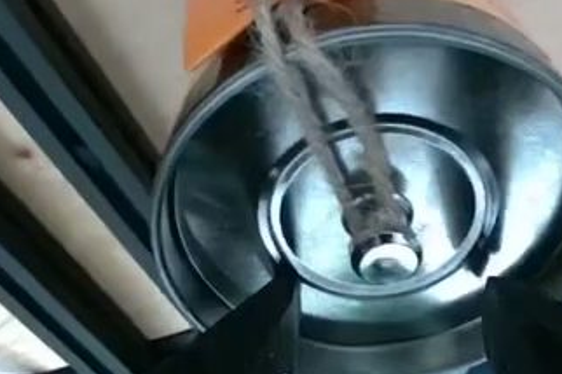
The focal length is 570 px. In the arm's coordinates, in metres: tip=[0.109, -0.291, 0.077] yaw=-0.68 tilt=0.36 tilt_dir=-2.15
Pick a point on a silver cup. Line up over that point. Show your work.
Silver cup: at (512, 156)
Going straight down, the gripper lands at: (384, 293)
Error right in the picture ≈ 0.020 m
Error up in the picture ≈ 0.031 m
Picture right, in the arm's axes = (cos(yaw), sin(yaw)) = (cos(-0.68), sin(-0.68)) = (0.778, -0.629)
Picture up, in the arm's axes = (-sin(yaw), cos(yaw)) = (0.629, 0.778)
Move = error right × picture right + error up × picture up = 0.020 × (0.778, -0.629) + 0.031 × (0.629, 0.778) = (0.035, 0.012) m
Goal = tip + move = (0.109, -0.291) + (0.035, 0.012) = (0.144, -0.279) m
Length of the move = √(0.035² + 0.012²) = 0.037 m
Lined up already (within 0.02 m)? 0.037 ≥ 0.02, so no
